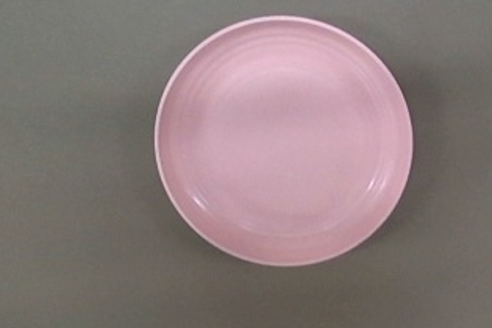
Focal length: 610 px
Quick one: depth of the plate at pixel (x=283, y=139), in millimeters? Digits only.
487
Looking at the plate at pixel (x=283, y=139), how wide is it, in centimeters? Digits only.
19.7
